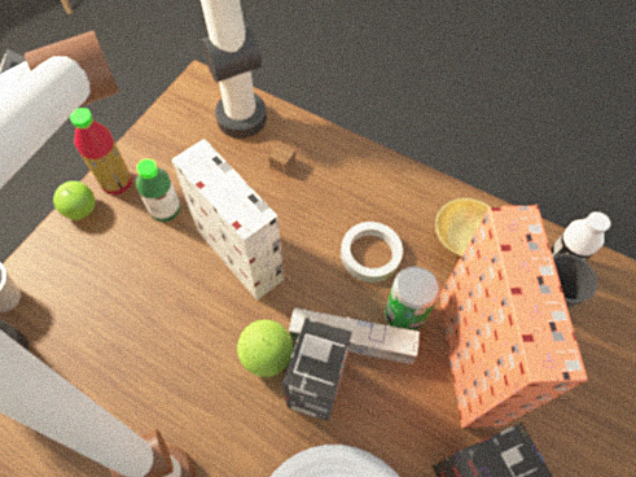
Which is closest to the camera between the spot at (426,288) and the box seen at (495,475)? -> box seen at (495,475)
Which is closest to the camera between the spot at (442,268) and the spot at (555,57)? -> spot at (442,268)
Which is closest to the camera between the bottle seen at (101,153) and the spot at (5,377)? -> spot at (5,377)
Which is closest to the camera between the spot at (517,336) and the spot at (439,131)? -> spot at (517,336)
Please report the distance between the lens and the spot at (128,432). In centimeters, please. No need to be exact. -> 56
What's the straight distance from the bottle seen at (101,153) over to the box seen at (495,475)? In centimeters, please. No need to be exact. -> 74
